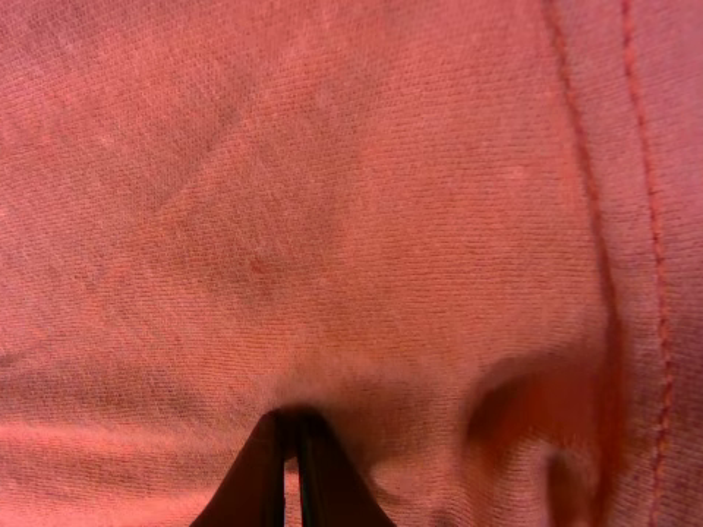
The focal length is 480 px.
The camera depth at pixel (623, 234) is 3 inches.
Checking pixel (418, 37) against pixel (191, 404), the farther from the camera turns out to be pixel (191, 404).
Pixel (189, 406) and pixel (623, 234) sit about 3 inches from each other.
By my estimate, pixel (557, 154) is 3 inches from the camera.
Seen from the camera, pixel (189, 406) lies at a depth of 4 inches.
The Euclidean distance from pixel (612, 281) to pixel (557, 154) measures 1 inch.
The photo places pixel (612, 281) at a depth of 3 inches.
By my estimate, pixel (377, 150) is 3 inches from the camera.
